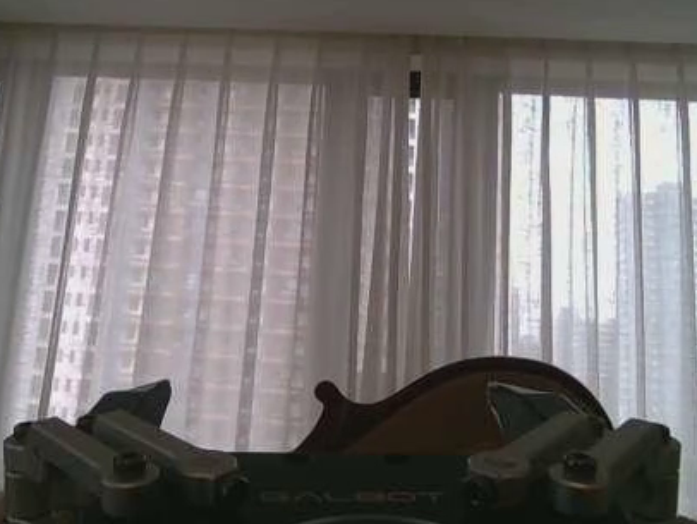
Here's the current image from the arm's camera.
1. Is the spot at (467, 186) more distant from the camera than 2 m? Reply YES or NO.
YES
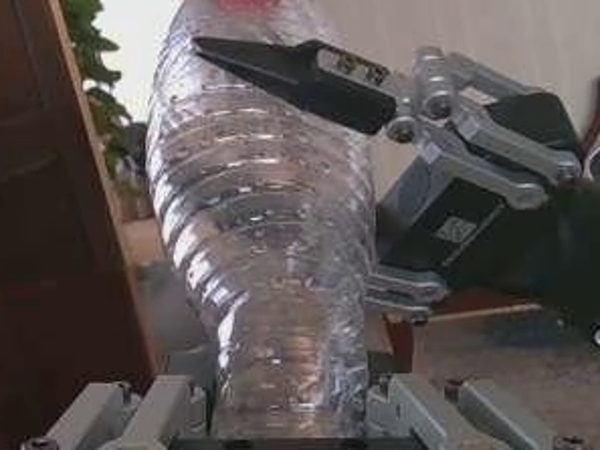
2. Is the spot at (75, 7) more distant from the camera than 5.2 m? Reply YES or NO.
NO
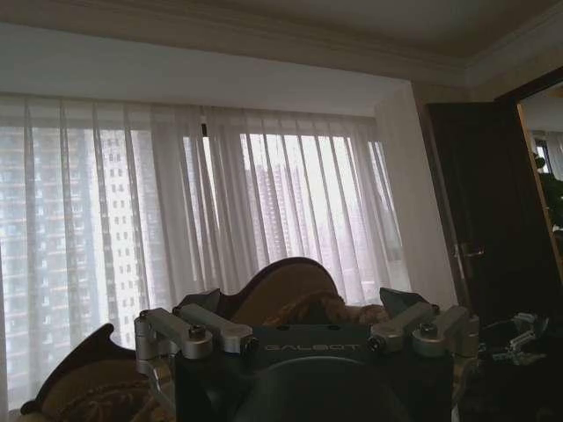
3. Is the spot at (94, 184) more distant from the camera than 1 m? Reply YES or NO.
YES
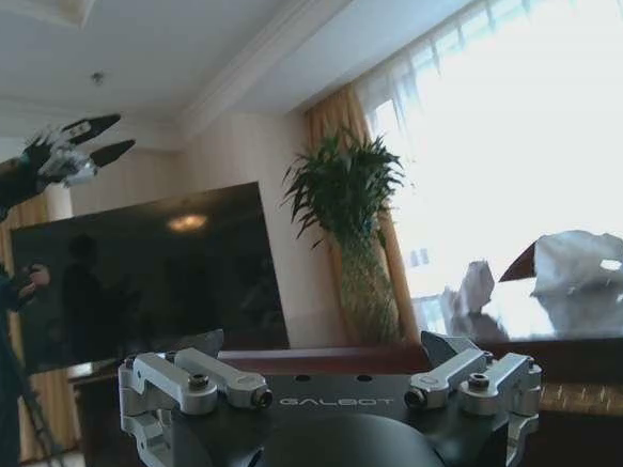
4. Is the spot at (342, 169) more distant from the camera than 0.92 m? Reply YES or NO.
YES
